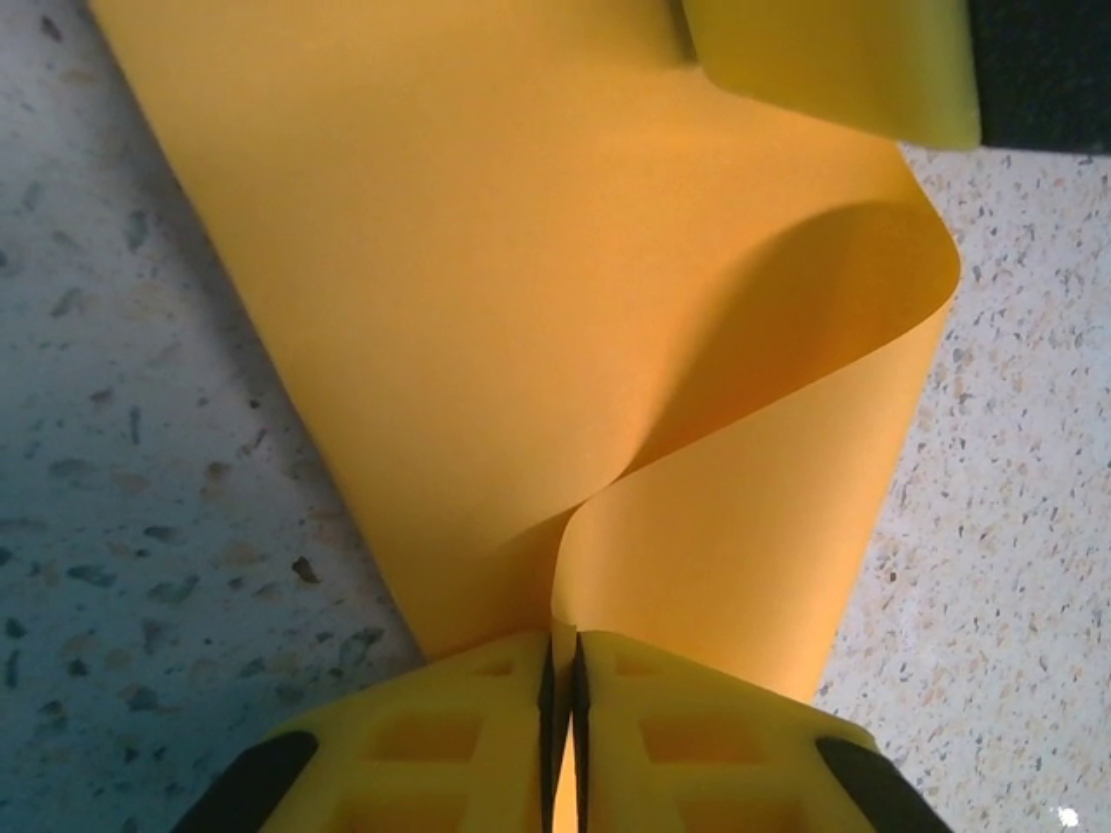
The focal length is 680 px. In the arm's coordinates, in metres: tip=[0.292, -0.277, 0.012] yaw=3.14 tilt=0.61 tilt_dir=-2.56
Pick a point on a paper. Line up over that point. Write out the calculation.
Paper: pixel (521, 313)
Where the gripper would land: (563, 662)
Error right in the picture ≈ -0.007 m
Error up in the picture ≈ 0.048 m
Picture right, in the arm's axes = (cos(yaw), sin(yaw)) = (cos(3.14), sin(3.14)) = (-1.000, 0.002)
Picture up, in the arm's axes = (-sin(yaw), cos(yaw)) = (-0.002, -1.000)
Move = error right × picture right + error up × picture up = -0.007 × (-1.000, 0.002) + 0.048 × (-0.002, -1.000) = (0.007, -0.048) m
Goal = tip + move = (0.292, -0.277) + (0.007, -0.048) = (0.299, -0.325) m
Distance to move = √(0.007² + (-0.048)²) = 0.049 m
Lined up before moving (within 0.02 m)? 0.049 ≥ 0.02, so no
